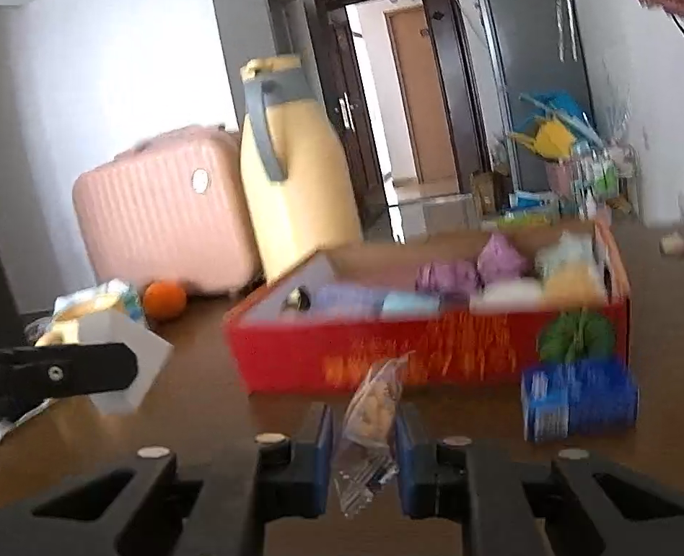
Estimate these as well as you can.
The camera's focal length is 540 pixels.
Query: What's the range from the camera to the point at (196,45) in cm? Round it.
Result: 278
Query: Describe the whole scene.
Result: In an indoor room, a dark gripper holds a small item in clear wrapping above a brown tabletop. On the table are an open red box with colourful items inside, a small blue package, a round orange object, a pink suitcase and a yellow jug. Doorways and a cluster of colourful household items are visible in the background.
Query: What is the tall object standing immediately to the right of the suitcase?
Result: It is a pale yellow jug or thermos with a grey handle.
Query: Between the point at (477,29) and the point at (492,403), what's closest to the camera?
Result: point at (492,403)
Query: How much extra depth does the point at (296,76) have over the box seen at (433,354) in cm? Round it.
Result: 25
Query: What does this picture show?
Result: A gripper holds a small clear-wrapped item over a brown tabletop, with an open red box of assorted items behind it.
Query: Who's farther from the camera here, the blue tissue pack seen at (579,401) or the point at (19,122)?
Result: point at (19,122)
